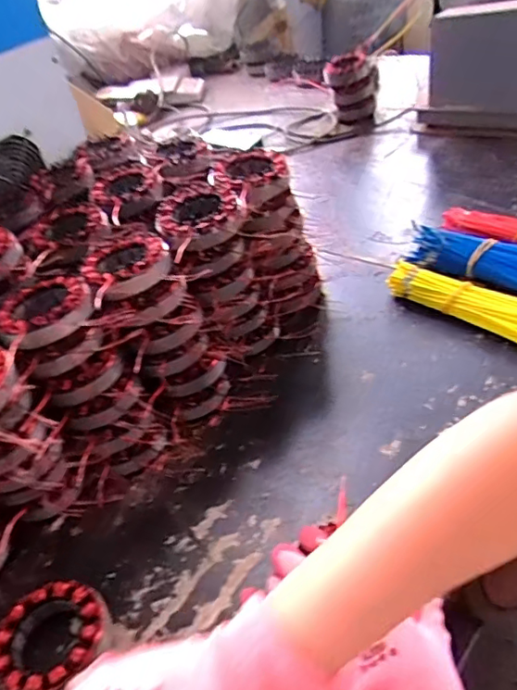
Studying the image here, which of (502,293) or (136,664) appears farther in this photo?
(502,293)

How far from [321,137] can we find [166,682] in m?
1.090

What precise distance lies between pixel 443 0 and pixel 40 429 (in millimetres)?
1032

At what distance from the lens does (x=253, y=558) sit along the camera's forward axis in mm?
464

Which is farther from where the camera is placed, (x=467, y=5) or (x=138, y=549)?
(x=467, y=5)

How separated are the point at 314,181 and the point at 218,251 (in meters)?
0.463

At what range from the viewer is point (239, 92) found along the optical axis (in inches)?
56.74

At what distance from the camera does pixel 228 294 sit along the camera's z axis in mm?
587

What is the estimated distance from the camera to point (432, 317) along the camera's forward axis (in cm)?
65.6

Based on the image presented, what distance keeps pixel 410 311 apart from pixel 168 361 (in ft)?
0.986

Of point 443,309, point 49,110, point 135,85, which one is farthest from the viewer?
point 135,85

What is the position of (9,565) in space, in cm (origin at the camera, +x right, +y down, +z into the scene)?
(-23.1, 20.4, 49.7)

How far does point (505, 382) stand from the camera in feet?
1.848

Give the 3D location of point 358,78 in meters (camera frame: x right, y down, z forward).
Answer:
(0.198, -0.535, 1.124)

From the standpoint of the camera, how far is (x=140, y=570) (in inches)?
18.56

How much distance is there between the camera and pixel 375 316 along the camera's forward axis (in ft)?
2.238

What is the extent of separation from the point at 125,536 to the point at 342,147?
86.3 centimetres

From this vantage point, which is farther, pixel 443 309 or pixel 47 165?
pixel 47 165

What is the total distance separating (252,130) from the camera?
124.1 cm

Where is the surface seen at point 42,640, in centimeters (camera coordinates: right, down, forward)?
(-17.3, 23.6, 43.0)

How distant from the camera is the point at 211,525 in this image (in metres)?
0.495

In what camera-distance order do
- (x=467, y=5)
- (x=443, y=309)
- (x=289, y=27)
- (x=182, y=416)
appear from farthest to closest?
(x=289, y=27) > (x=467, y=5) > (x=443, y=309) > (x=182, y=416)

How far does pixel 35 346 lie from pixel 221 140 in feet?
2.868
